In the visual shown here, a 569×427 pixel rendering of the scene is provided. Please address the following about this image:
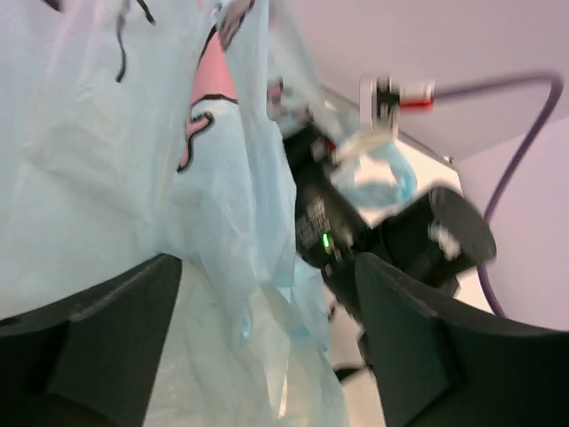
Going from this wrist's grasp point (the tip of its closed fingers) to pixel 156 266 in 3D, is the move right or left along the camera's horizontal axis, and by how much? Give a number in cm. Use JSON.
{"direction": "left", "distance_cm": 4.2}

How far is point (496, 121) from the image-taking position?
2.091ft

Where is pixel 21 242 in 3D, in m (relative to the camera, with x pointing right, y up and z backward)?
(-0.163, -0.014, -0.216)

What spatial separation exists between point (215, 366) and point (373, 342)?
172 millimetres

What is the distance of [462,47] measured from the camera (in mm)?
459

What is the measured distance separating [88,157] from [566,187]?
2.506ft

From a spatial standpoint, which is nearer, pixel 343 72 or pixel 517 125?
pixel 343 72

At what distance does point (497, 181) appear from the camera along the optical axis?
0.716 metres

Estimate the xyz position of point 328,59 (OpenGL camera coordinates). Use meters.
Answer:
(0.064, 0.215, -0.463)

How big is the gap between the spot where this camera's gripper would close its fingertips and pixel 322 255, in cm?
10.7

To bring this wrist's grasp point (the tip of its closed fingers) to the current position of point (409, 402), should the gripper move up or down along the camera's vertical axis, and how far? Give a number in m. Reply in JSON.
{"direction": "down", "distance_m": 0.033}

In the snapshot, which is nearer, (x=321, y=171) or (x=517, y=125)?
(x=321, y=171)

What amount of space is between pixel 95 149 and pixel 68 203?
0.049 metres

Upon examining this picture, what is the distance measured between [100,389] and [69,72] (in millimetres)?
273

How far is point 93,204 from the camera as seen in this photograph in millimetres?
254

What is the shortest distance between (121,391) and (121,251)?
0.174m

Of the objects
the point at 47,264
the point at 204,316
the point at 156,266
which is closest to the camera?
the point at 156,266

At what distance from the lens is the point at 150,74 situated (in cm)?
32.5

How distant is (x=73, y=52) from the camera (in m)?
0.281

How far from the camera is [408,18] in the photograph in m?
0.407

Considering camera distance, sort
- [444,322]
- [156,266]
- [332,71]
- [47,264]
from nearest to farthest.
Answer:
[444,322] → [156,266] → [47,264] → [332,71]

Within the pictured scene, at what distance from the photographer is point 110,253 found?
0.819ft

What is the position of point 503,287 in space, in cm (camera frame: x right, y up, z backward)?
(44.7, -13.7, -68.9)

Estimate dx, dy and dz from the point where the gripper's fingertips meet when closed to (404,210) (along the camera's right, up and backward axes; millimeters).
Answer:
(84, 23, -70)

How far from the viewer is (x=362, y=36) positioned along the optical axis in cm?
42.9

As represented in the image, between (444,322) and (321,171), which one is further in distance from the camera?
(321,171)
